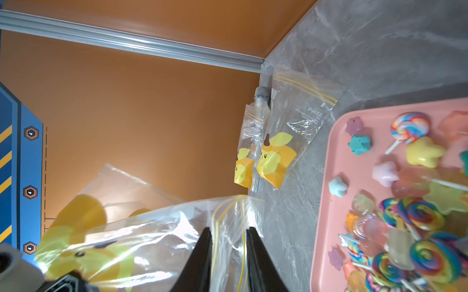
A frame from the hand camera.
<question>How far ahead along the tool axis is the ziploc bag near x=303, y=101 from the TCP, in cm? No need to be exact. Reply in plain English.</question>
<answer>22 centimetres in the pointing direction.</answer>
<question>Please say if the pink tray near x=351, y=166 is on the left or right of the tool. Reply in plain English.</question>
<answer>I'd say right.</answer>
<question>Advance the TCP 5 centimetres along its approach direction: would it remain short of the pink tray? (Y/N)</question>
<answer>Y</answer>
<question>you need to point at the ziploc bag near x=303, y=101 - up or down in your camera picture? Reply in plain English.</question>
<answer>I'd say up.</answer>
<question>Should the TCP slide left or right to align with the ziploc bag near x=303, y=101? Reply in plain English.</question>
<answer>Should be right.</answer>
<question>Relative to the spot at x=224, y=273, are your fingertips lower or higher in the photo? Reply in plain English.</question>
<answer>In the photo, the fingertips appear higher than the spot at x=224, y=273.</answer>
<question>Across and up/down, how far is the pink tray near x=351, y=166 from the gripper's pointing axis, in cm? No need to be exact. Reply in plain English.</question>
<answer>Shift 15 centimetres to the right and 3 centimetres down.</answer>
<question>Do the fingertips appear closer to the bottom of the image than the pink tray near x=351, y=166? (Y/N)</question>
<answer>Y.</answer>
